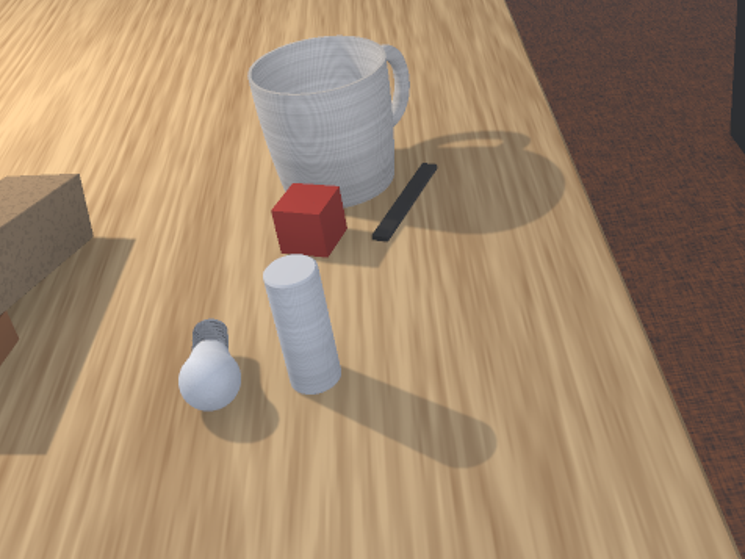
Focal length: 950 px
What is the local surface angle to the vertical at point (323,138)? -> 3 degrees
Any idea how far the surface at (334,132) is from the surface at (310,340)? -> 0.153 metres
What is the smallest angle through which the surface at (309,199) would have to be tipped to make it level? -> 0 degrees
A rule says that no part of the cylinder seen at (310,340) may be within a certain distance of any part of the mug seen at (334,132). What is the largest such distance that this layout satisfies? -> 0.127 metres
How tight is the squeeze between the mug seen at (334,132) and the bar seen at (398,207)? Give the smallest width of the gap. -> 0.013 metres
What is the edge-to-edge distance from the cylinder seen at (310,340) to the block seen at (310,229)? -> 0.084 metres
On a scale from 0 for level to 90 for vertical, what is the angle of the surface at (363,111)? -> 88 degrees
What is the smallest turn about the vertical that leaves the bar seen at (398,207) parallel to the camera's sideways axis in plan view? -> 66 degrees
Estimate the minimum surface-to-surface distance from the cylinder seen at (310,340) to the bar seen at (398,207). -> 0.097 metres
